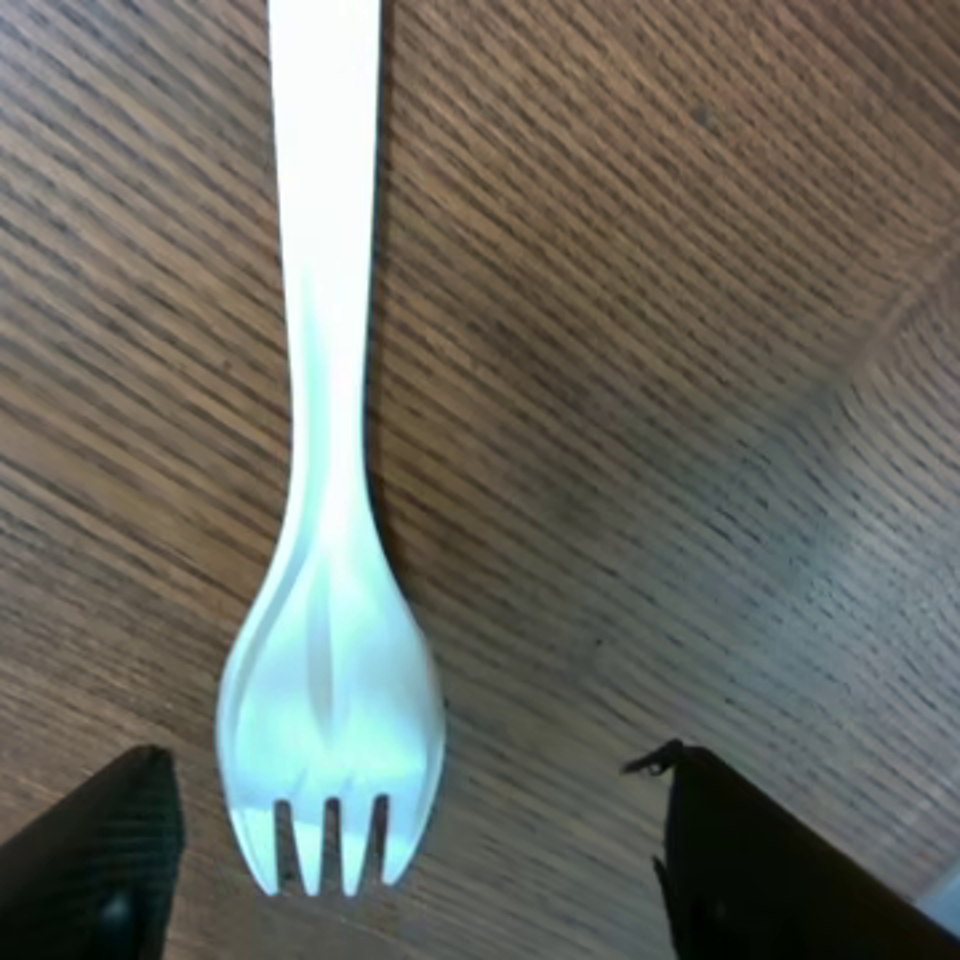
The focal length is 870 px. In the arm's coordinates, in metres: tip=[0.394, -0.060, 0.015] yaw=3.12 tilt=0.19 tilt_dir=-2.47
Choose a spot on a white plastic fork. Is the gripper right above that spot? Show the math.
White plastic fork: at (329, 684)
Where the gripper would land: (397, 683)
Gap right in the image ≈ -0.009 m
Gap up in the image ≈ 0.001 m
Image right, in the arm's axes = (cos(yaw), sin(yaw)) = (cos(3.12), sin(3.12)) = (-1.000, 0.022)
Image up, in the arm's axes = (-sin(yaw), cos(yaw)) = (-0.022, -1.000)
Move = gap right · image right + gap up · image up = -0.009 · (-1.000, 0.022) + 0.001 · (-0.022, -1.000) = (0.009, -0.001) m
Target = tip + move = (0.394, -0.060) + (0.009, -0.001) = (0.403, -0.061) m
Distance to move = √(0.009² + (-0.001)²) = 0.009 m
Lined up (within 0.02 m)? 0.009 < 0.02, so yes
